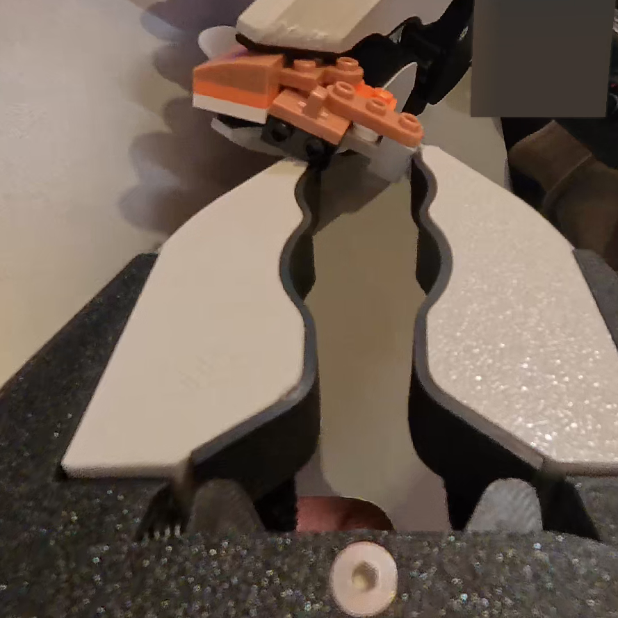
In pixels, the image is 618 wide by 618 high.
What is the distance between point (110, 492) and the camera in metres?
0.069

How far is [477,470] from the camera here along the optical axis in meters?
0.073

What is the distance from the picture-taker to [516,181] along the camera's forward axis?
0.323 m

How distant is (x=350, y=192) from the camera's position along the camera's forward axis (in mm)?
240

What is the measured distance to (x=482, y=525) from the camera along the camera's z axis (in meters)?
0.061

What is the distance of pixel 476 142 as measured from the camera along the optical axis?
322 millimetres
